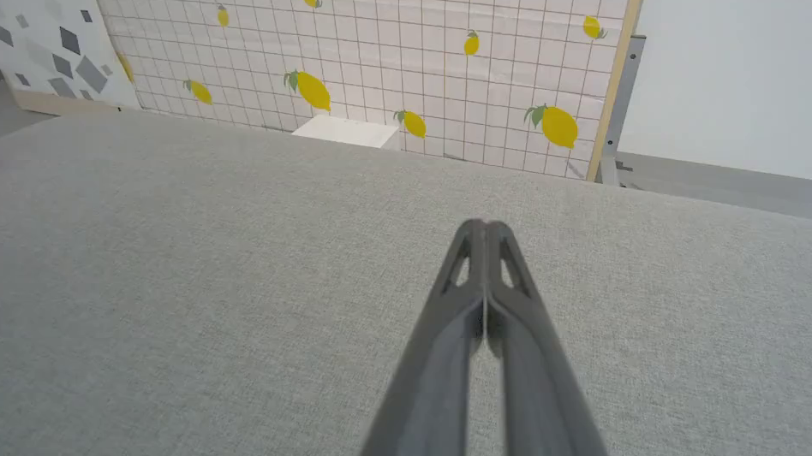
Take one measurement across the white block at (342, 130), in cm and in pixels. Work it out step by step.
Actual size: about 23.4 cm
Edges: (304, 124), (399, 139)
Apparent size = sqrt((399 - 304)^2 + (139 - 124)^2) = 96 px
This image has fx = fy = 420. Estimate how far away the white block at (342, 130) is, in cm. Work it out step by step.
Depth = focal length * actual size / apparent size = 420 * 23.4 / 96 = 102.4 cm
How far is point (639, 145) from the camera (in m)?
1.084
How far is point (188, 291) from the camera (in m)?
0.280
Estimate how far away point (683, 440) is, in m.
0.216
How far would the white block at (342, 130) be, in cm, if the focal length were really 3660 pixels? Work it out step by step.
Depth = focal length * actual size / apparent size = 3660 * 23.4 / 96 = 892.1 cm
